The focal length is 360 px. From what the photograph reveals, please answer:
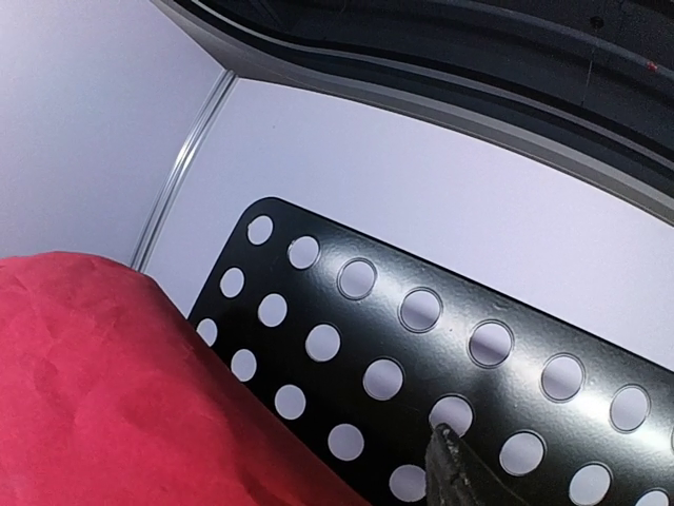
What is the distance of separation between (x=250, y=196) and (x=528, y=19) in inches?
62.41

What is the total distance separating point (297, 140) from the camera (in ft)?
2.040

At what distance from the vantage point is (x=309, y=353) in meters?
0.213

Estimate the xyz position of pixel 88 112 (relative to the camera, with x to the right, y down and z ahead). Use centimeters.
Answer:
(-45.1, -24.7, 49.3)

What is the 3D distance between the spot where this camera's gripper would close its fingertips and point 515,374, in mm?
110

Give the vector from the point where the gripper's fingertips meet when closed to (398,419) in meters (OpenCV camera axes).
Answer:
(0.029, 0.036, 0.084)

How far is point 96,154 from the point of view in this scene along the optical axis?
543 mm

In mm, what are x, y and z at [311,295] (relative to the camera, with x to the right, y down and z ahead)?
(-20, 29, 228)

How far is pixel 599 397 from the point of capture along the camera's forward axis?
136mm

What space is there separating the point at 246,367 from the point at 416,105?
7.948 ft

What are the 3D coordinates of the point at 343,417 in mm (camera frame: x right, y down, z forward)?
(1, 95, 190)

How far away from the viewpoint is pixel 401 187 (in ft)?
1.738

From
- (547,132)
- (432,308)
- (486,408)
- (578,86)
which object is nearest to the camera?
(486,408)

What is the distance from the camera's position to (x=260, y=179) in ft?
2.103

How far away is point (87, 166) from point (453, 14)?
2480 millimetres

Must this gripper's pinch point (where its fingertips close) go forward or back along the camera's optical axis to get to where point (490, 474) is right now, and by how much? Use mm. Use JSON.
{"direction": "back", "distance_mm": 30}

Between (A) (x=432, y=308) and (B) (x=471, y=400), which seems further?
(A) (x=432, y=308)

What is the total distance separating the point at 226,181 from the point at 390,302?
562mm

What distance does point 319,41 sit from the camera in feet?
7.482

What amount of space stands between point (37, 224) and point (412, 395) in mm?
677

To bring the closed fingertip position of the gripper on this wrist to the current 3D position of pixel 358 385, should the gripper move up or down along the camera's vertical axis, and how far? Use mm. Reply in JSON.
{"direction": "down", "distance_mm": 21}

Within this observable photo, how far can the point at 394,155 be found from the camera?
1.781 feet

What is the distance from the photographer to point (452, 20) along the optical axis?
2.132 m

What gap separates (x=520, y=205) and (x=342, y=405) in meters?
0.393

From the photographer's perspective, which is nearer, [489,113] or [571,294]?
[571,294]

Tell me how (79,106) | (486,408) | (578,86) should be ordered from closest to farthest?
(486,408)
(79,106)
(578,86)

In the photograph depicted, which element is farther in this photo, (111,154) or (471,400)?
(111,154)
